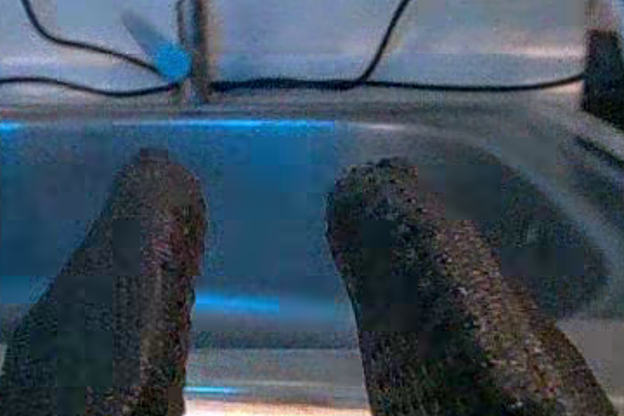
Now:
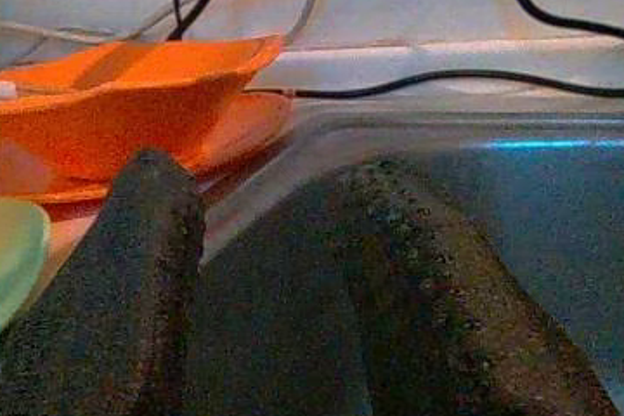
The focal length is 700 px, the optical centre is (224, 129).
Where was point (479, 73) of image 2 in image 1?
[30, 79]
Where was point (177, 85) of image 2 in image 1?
out of view
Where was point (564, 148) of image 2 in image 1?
[60, 127]
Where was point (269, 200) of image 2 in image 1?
out of view
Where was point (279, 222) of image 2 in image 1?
out of view
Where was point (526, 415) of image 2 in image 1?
on the gripper
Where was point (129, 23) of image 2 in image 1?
out of view
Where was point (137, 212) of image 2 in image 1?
on the gripper
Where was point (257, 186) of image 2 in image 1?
out of view
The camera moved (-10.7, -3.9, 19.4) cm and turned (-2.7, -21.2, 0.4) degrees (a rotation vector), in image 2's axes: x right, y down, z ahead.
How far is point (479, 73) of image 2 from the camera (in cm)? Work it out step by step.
Same point in image 1: (30, 79)
Lens distortion: small
Corrected for the turn = (30, 79) rotated by (2.7, 21.2, -0.4) degrees = (293, 48)
Disparity in x = 293 − 479 = -186 px
Pixels from centre = 293 − 224 = 69 px
Depth = (focal length × move right − pixels from centre × move ahead) ÷ disparity = (700 × (-10.7) − 69 × 19.4) ÷ (-186) = (-7490 − 1338.6) ÷ (-186) = -8828.6 ÷ (-186) = 47.5 cm
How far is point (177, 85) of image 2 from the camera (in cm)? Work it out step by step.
Same point in image 1: out of view, so can't triangulate
Depth ≈ 33.4 cm
